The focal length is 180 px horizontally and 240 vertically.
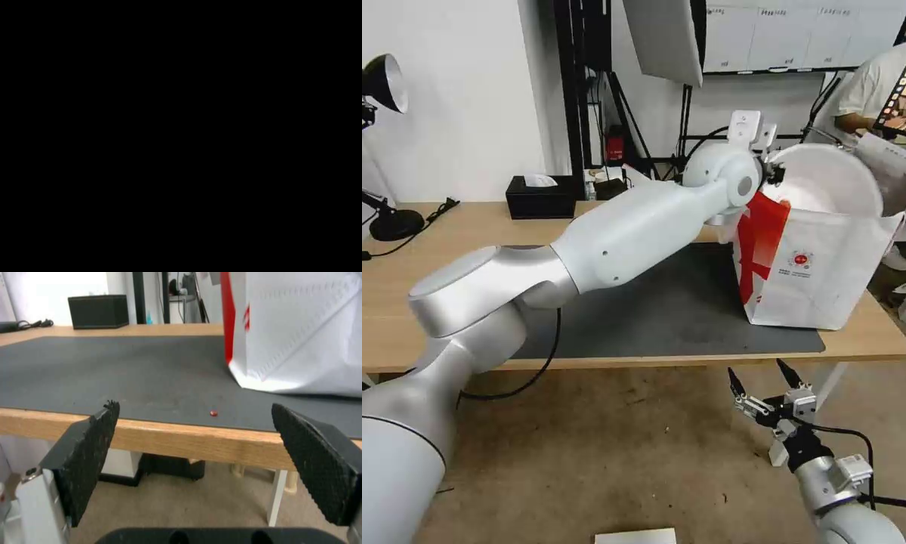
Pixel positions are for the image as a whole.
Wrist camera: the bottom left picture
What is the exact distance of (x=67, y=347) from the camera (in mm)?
518

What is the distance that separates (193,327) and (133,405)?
50.7 cm

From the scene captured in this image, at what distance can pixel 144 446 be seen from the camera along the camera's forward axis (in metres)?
0.222

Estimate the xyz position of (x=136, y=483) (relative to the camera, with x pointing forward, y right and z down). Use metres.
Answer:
(1.178, -0.289, 0.368)

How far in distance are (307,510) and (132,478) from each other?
101.5 cm

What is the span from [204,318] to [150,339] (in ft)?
7.944

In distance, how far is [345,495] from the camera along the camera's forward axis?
0.072 meters

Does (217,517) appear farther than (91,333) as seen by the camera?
Yes

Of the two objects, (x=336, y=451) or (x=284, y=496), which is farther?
(x=284, y=496)

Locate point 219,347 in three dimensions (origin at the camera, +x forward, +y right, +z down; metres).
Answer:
(0.448, 0.091, -0.108)

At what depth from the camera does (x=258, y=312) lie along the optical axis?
9.15 inches

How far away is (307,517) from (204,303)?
249.0 centimetres

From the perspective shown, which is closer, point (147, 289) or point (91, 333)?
point (91, 333)

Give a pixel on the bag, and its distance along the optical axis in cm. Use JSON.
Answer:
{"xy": [301, 340], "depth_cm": 22.2}

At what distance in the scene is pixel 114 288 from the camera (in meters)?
0.894

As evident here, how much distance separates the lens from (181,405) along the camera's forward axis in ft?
0.794

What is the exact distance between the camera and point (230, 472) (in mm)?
1233

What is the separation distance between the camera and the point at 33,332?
0.770 metres
